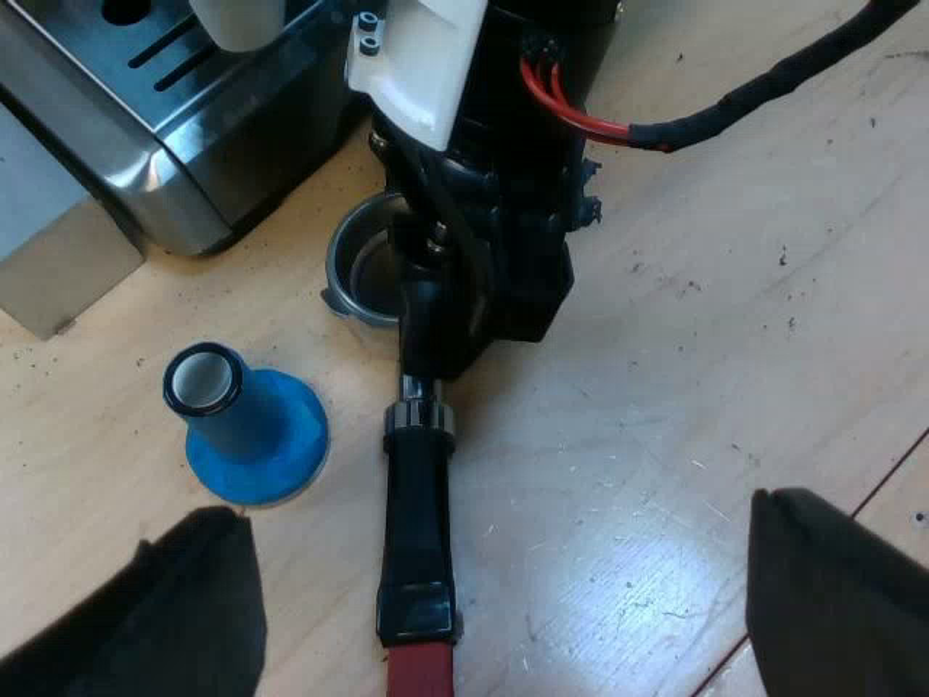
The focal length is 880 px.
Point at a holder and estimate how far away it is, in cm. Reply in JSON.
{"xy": [418, 495], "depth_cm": 29.5}
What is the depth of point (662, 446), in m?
0.325
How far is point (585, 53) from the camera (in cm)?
23.6
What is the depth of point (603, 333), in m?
0.342
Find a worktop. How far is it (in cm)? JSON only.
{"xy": [697, 436], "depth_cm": 32.6}
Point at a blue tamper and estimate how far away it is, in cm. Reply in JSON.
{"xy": [247, 436], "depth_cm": 28.8}
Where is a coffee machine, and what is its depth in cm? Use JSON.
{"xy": [189, 131], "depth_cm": 31.6}
